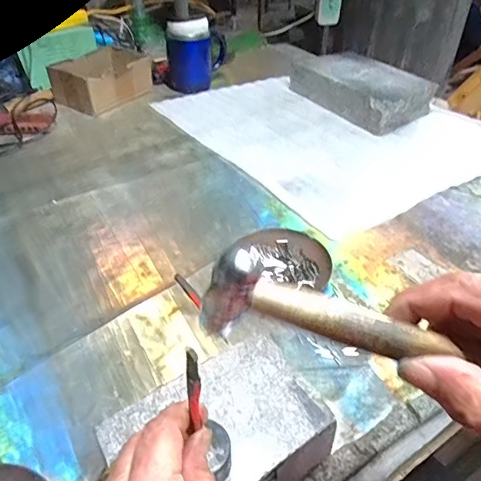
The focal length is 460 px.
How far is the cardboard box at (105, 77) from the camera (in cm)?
88.6
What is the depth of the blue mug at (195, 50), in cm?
91.7
